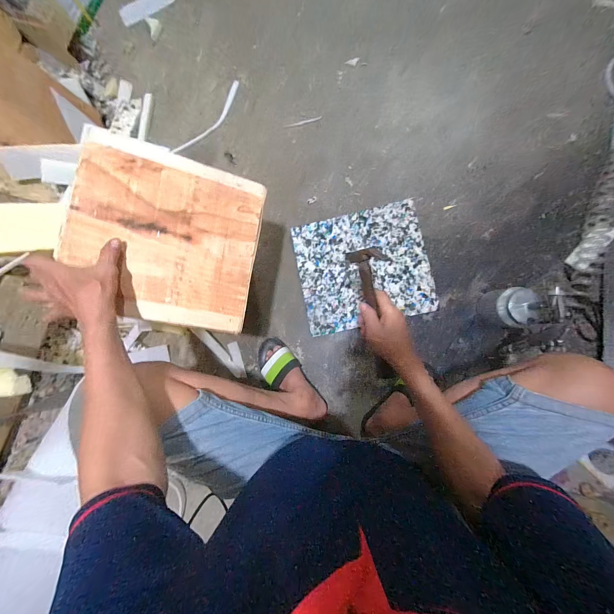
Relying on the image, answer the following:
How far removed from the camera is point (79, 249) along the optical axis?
1.335 ft

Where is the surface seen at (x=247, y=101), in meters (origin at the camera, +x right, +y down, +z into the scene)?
(-0.194, -0.675, 0.847)

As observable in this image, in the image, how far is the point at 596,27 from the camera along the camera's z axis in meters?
0.760

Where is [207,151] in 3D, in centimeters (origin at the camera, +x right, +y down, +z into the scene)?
(-31.6, -49.5, 82.0)

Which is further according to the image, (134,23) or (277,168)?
(134,23)

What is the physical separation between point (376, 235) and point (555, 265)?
506 mm

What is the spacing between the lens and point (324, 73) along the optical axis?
841mm

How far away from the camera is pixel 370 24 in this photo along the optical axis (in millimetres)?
843

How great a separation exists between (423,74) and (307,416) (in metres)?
1.058

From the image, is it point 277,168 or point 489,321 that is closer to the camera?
point 489,321

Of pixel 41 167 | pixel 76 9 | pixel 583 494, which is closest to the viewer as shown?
pixel 583 494

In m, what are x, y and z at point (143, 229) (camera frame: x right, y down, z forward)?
(-0.281, -0.134, 0.445)

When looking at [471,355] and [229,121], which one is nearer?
[471,355]

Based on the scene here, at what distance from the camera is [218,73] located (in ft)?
2.878

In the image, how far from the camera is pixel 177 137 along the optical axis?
839 mm

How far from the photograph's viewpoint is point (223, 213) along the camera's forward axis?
1.607 ft

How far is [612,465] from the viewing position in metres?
0.678

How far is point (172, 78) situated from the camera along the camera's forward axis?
0.896 metres

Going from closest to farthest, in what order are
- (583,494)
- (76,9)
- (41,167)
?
(583,494) < (41,167) < (76,9)

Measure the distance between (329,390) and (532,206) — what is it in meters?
0.789

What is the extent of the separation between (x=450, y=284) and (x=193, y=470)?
753 mm

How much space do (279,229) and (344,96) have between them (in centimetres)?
48.4

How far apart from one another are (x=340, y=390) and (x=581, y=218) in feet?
2.672
